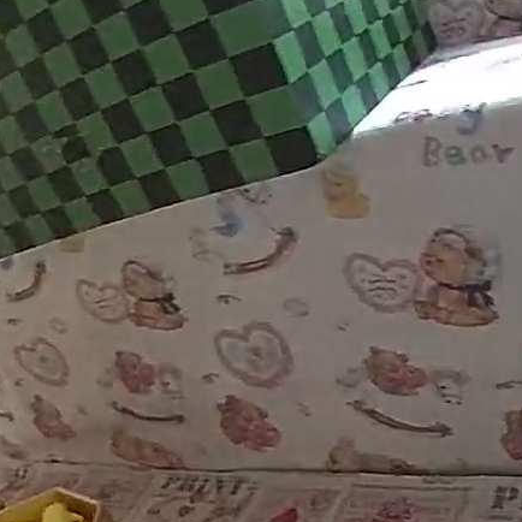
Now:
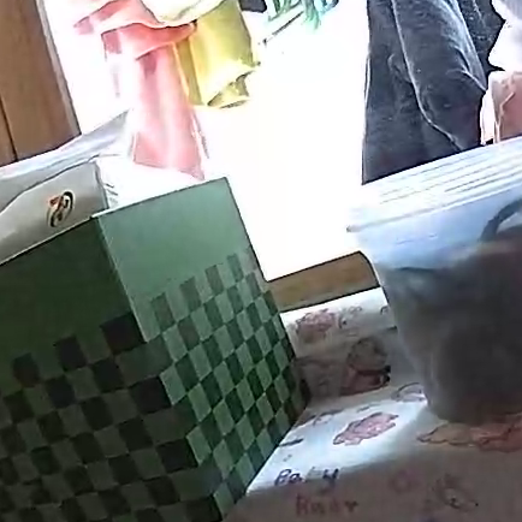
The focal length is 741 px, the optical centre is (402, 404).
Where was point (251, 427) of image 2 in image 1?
[363, 55]
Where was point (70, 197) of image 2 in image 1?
out of view
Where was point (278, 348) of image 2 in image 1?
out of view
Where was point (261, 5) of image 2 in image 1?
out of view
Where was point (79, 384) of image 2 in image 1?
out of view
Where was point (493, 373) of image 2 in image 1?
out of view
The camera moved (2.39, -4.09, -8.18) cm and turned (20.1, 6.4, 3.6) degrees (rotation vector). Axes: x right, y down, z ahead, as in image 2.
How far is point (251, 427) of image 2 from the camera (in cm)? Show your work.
Same point in image 1: (363, 55)
Lens distortion: too large to triangulate
Depth ≈ 33.7 cm
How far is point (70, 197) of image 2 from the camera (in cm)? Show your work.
Same point in image 1: out of view, so can't triangulate
Depth ≈ 29.0 cm
